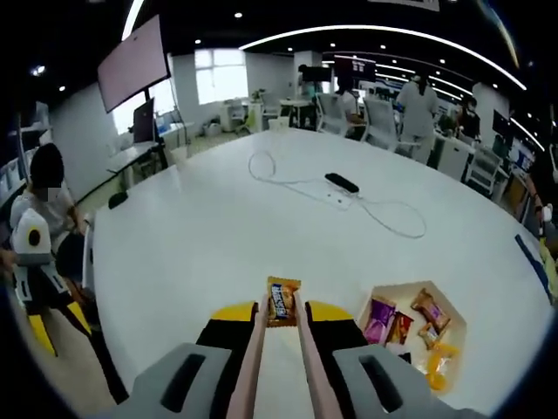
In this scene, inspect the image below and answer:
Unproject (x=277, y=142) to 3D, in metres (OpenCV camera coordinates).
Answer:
(-0.015, -0.236, 0.558)

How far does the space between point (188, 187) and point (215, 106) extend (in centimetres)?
447.3

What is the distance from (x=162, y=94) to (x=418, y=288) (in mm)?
4660

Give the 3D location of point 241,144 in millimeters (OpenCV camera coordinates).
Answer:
(-137, -239, 571)

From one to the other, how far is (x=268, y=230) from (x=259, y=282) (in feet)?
0.298

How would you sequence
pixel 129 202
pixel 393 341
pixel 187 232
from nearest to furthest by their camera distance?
pixel 393 341
pixel 187 232
pixel 129 202

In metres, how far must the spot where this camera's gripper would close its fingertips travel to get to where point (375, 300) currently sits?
0.119

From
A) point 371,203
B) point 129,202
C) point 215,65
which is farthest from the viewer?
point 215,65

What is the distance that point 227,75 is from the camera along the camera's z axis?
138.16 inches

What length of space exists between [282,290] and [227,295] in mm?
127

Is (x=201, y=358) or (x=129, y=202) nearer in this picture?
(x=201, y=358)

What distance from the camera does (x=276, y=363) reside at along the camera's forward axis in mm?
157

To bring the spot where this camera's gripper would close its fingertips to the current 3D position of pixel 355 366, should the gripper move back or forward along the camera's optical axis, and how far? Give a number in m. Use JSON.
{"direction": "back", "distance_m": 0.084}

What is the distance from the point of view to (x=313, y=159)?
0.463 m

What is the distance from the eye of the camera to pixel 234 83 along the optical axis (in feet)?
12.282

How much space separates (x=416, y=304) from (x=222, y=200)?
38.0 cm

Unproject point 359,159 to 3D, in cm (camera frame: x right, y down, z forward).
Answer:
(21.4, -15.8, 46.4)

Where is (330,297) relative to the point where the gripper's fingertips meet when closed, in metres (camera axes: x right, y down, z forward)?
(0.050, 0.047, 0.086)

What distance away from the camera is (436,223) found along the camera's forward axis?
28.2 cm

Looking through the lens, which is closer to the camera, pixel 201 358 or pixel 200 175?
pixel 201 358

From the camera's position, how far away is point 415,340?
14.2 centimetres

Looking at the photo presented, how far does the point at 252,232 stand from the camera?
29.7cm

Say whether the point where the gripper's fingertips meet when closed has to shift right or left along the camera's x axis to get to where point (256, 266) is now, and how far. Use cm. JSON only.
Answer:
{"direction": "left", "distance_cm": 4.7}

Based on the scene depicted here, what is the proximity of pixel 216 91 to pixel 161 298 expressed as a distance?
16.076ft

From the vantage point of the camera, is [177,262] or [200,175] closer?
[177,262]

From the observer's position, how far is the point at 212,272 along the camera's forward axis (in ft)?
0.805

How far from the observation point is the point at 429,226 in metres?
0.280
